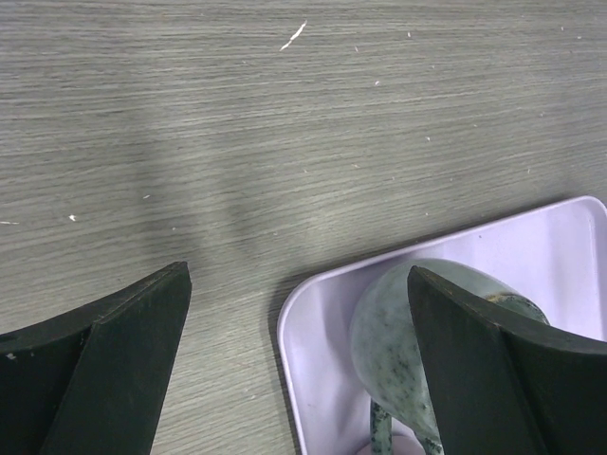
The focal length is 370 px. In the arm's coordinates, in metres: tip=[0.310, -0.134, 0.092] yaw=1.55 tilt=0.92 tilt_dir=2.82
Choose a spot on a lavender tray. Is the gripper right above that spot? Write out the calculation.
Lavender tray: pixel (546, 251)
Where the gripper would land: (252, 254)
Offset right in the picture ≈ 0.250 m
Offset up in the picture ≈ -0.004 m
Picture right, in the arm's axes = (cos(yaw), sin(yaw)) = (cos(1.55), sin(1.55)) = (0.021, 1.000)
Picture up, in the arm's axes = (-sin(yaw), cos(yaw)) = (-1.000, 0.021)
Move = offset right × picture right + offset up × picture up = 0.250 × (0.021, 1.000) + (-0.004) × (-1.000, 0.021) = (0.009, 0.250) m
Goal = tip + move = (0.310, -0.134) + (0.009, 0.250) = (0.319, 0.116) m
Length of the move = √(0.009² + 0.250²) = 0.250 m
Lined up (within 0.02 m)? 0.250 ≥ 0.02, so no
